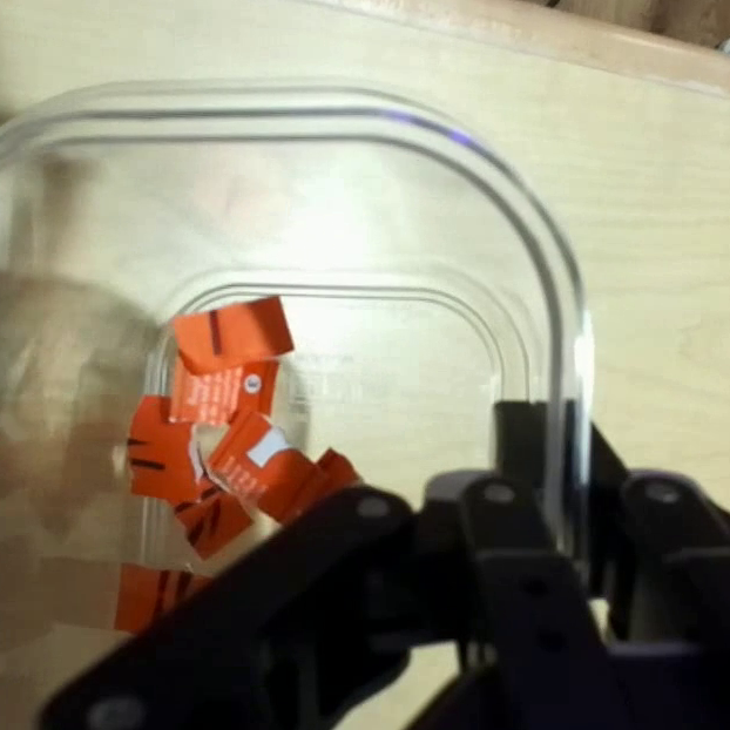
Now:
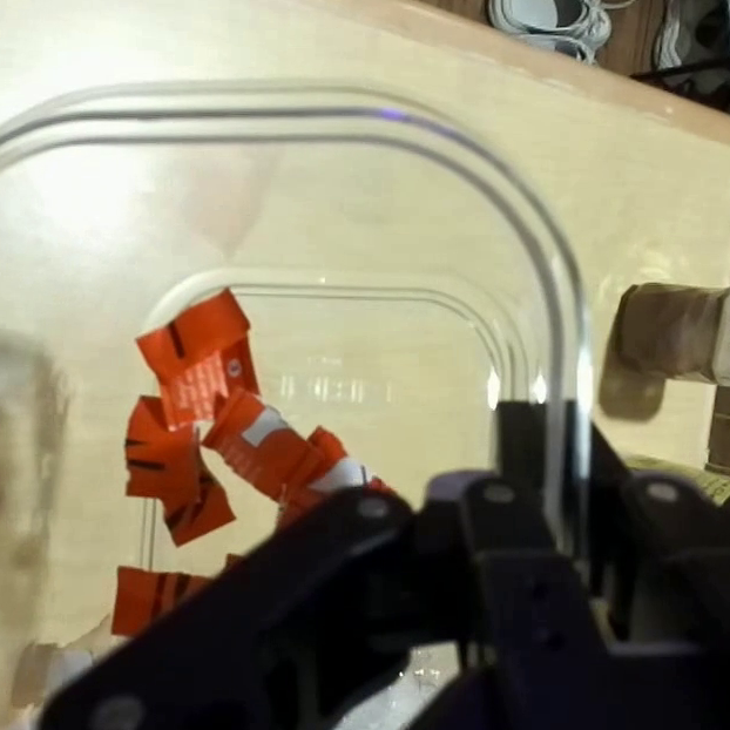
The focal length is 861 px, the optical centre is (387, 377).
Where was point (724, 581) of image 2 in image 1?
on the gripper
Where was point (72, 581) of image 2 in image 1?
out of view
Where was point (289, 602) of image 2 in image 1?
on the gripper
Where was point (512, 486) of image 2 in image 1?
on the gripper
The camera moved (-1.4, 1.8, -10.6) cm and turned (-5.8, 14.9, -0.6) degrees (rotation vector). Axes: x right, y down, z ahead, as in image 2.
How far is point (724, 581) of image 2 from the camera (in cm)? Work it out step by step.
Match in image 1: it moves with the camera, so can't triangulate
Depth by eye: about 9.7 cm
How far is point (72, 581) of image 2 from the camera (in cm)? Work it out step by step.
Match in image 1: out of view, so can't triangulate
Depth by eye: about 39.4 cm
